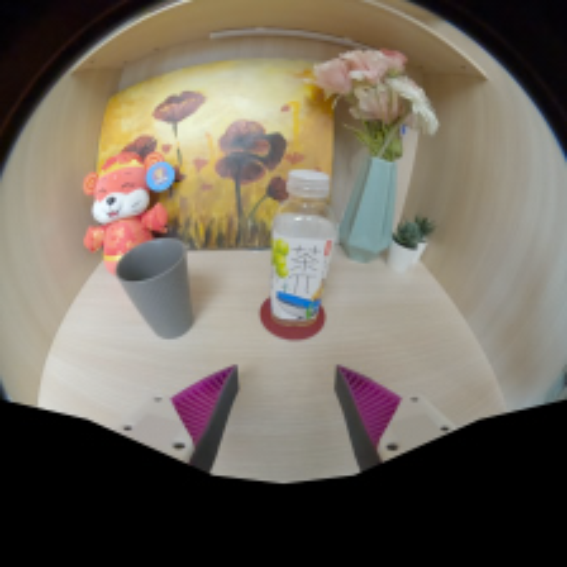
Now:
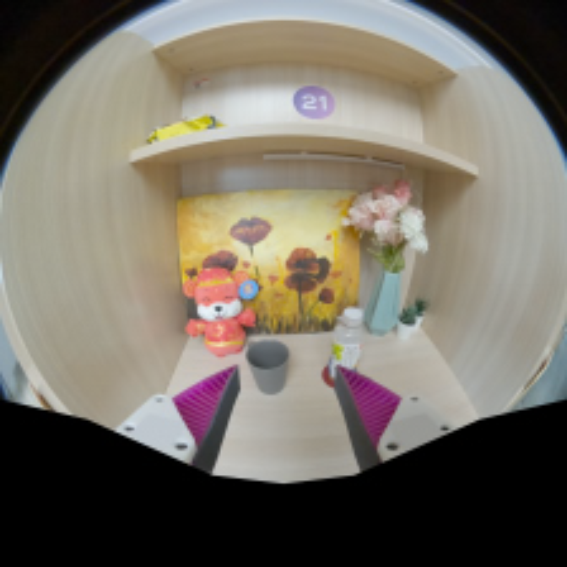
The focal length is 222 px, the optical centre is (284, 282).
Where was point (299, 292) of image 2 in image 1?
[238, 182]
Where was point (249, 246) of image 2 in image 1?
[173, 125]
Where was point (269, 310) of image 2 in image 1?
[193, 210]
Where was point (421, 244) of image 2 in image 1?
[428, 112]
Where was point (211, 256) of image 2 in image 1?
[128, 146]
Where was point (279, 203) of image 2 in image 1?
[220, 74]
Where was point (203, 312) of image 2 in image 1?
[97, 210]
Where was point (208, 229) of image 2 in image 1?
[131, 116]
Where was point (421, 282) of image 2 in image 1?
[422, 198]
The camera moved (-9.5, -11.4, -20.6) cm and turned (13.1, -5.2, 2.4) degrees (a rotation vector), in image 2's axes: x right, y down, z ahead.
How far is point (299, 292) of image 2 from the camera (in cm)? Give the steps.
In image 1: (238, 182)
Lens distortion: too large to triangulate
Depth by eye ~ 60.0 cm
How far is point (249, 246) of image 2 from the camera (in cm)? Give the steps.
In image 1: (173, 125)
Lens distortion: too large to triangulate
Depth by eye ~ 56.9 cm
